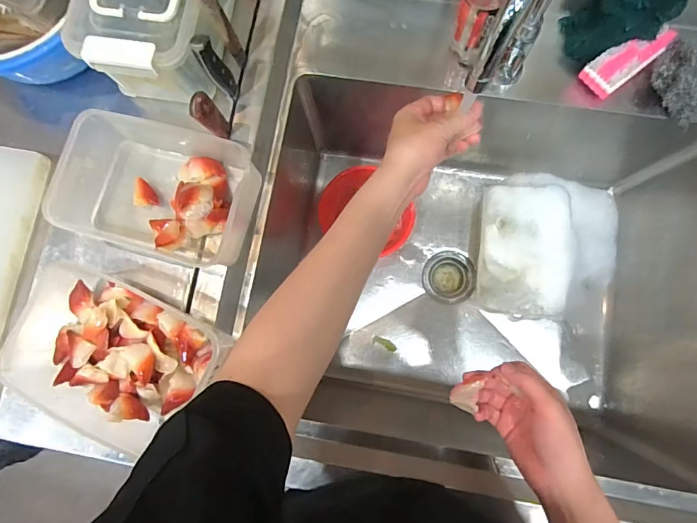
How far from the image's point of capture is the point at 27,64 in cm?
57.9

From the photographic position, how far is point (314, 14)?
64.3cm

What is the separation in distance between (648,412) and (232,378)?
2.357 feet

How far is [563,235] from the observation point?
0.77 m

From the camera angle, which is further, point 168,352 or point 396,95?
point 396,95

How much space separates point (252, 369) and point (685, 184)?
0.75 m

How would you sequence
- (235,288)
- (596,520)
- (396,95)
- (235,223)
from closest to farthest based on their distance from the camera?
(596,520), (235,223), (235,288), (396,95)

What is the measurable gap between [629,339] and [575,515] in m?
0.52

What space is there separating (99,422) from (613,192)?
100.9cm

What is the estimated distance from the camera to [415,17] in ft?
2.04

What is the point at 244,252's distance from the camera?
0.58 metres

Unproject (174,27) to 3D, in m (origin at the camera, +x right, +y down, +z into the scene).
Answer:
(-0.221, -0.297, 0.512)

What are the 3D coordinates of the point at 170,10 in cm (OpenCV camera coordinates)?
(-22.3, -31.3, 50.2)

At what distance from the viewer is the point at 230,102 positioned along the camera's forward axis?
0.61 metres

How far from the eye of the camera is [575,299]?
0.82 meters

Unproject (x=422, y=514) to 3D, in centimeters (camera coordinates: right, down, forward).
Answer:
(7.9, 27.0, 44.1)

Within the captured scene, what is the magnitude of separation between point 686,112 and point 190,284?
2.434 feet

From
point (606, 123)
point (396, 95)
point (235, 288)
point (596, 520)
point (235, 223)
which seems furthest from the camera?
point (606, 123)

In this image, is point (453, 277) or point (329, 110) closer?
point (329, 110)

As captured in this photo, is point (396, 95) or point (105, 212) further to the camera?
point (396, 95)

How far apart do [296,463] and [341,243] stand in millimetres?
331

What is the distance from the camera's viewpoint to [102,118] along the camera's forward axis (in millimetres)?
564

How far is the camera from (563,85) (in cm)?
60.3
